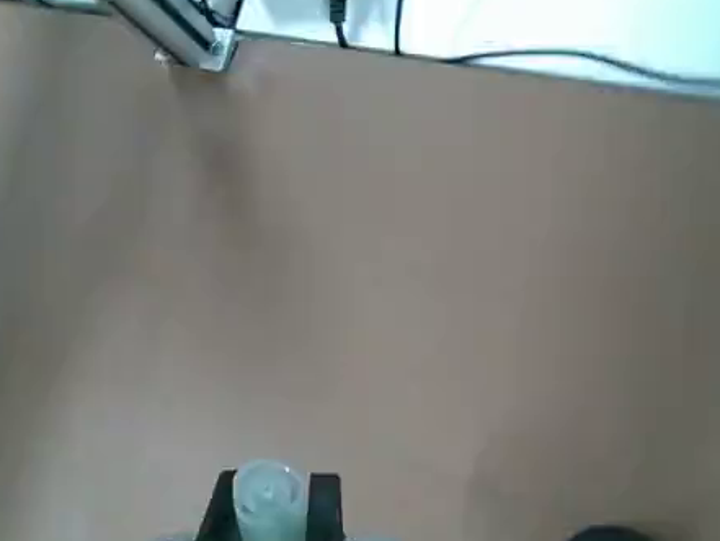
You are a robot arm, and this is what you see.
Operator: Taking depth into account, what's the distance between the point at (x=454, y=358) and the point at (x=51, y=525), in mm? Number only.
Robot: 395
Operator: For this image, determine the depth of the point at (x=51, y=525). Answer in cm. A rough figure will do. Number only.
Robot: 55
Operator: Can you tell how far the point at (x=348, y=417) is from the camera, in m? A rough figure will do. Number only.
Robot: 0.50
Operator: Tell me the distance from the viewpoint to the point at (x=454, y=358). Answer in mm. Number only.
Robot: 480
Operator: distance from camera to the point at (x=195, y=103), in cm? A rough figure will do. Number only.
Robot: 58
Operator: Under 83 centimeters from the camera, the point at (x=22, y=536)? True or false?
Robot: True.
